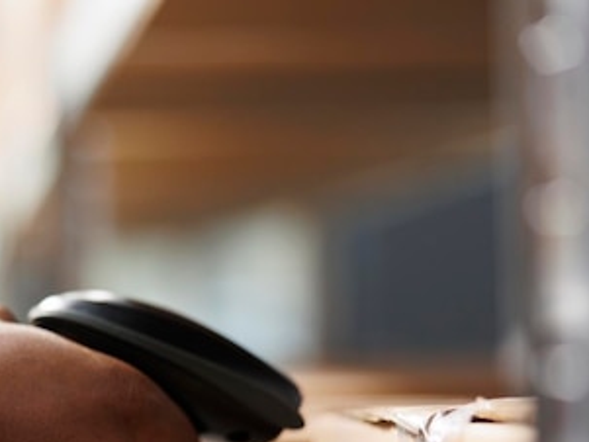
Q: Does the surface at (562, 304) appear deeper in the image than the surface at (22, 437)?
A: No
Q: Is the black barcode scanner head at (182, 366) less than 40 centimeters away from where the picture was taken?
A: No
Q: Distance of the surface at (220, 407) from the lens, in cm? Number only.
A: 68.8
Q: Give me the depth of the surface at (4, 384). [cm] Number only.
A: 66.1
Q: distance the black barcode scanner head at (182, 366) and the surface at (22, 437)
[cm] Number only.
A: 5.8
